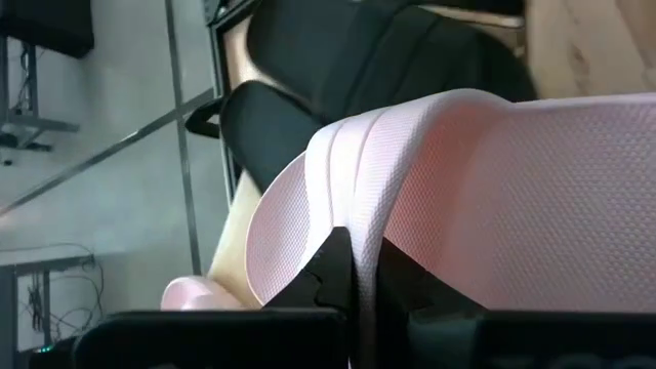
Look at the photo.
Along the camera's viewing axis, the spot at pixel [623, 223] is 11.5 centimeters out.
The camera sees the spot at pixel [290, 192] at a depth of 18.2 centimeters.
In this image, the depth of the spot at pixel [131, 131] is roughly 232.5 centimeters.
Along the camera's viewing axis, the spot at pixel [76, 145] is 277.3 centimeters out.
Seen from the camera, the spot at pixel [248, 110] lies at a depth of 30.0 centimeters.
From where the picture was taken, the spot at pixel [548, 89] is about 32.8 centimeters away.
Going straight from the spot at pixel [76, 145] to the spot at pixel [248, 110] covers 323.7 centimeters.
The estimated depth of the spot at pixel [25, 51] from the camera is 265.9 centimeters.
